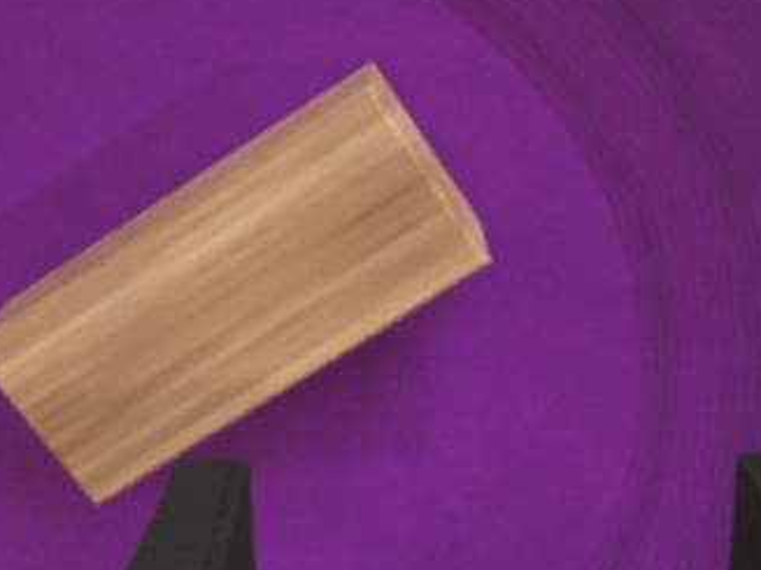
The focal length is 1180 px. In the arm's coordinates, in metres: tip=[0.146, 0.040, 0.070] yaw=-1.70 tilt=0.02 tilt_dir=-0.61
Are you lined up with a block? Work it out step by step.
Block: pixel (233, 287)
Going straight down, the gripper lands at: (470, 387)
Offset right in the image ≈ -0.034 m
Offset up in the image ≈ 0.025 m
Image right, in the arm's axes = (cos(yaw), sin(yaw)) = (cos(-1.70), sin(-1.70)) = (-0.129, -0.992)
Image up, in the arm's axes = (-sin(yaw), cos(yaw)) = (0.992, -0.129)
Move = offset right * image right + offset up * image up = -0.034 * (-0.129, -0.992) + 0.025 * (0.992, -0.129) = (0.029, 0.031) m
Goal = tip + move = (0.146, 0.040) + (0.029, 0.031) = (0.175, 0.071) m
Length of the move = sqrt(0.029^2 + 0.031^2) = 0.042 m
Lined up (within 0.02 m)? 0.042 >= 0.02, so no
